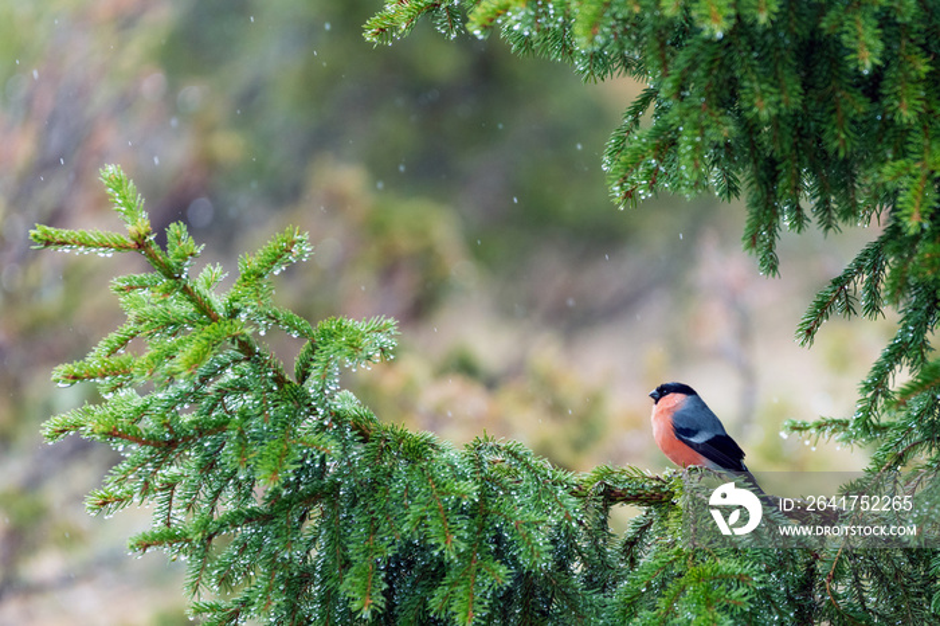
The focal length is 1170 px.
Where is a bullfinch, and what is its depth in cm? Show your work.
Position in the image: (693, 431)
Edge pixels: (651, 391), (762, 492)
Apparent span = √((762 - 651)² + (492 - 391)²) = 150 px
Real span ≈ 14.5 cm
Distance = focal length × real span / apparent span = 1170 × 14.5 / 150 = 113.1 cm
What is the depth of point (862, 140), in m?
0.759
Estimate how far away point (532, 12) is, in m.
0.743
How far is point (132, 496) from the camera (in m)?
0.775
